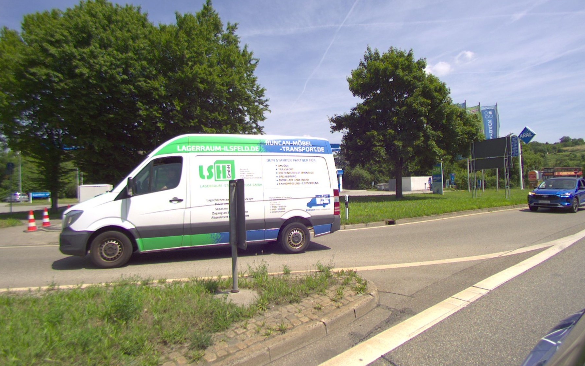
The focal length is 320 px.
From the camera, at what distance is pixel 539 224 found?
1129 cm

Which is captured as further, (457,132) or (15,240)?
(457,132)

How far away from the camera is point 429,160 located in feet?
99.4

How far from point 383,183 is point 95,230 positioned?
61.8 meters

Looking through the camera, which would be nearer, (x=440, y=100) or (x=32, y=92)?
(x=32, y=92)

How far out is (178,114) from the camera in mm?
18506

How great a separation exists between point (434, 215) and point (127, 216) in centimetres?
1222

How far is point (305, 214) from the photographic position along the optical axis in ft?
24.0

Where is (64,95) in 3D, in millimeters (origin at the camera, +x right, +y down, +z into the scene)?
(-12082, -4465, 17056)

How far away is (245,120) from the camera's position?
22.3 meters

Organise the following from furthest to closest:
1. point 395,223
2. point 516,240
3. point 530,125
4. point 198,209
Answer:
point 530,125 → point 395,223 → point 516,240 → point 198,209

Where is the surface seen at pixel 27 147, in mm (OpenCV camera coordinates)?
(-16007, -2087, 19509)

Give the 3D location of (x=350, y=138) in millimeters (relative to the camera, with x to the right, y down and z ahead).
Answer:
(4843, -3580, 27205)

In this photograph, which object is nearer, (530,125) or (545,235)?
(545,235)

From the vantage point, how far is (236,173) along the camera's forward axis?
6844 millimetres

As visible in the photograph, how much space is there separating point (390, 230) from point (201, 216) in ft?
22.2

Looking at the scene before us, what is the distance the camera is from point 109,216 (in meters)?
6.01

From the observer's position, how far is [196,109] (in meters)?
16.3

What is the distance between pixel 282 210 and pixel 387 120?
19302mm

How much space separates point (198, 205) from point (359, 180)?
223 ft

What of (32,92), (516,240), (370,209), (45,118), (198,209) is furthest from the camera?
(32,92)

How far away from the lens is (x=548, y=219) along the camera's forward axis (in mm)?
12652

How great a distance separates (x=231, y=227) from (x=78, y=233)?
2.72m
